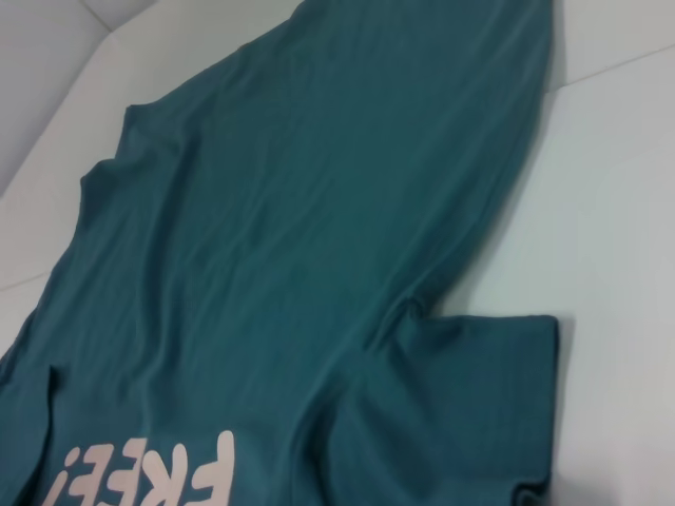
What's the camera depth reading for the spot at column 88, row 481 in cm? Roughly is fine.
40 centimetres, roughly.
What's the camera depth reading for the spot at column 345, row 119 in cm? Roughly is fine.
48 centimetres, roughly.
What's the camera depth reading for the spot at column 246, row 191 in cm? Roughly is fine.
51 centimetres, roughly.
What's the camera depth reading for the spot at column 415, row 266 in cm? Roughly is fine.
33 centimetres, roughly.
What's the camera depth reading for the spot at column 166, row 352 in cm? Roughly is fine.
43 centimetres, roughly.
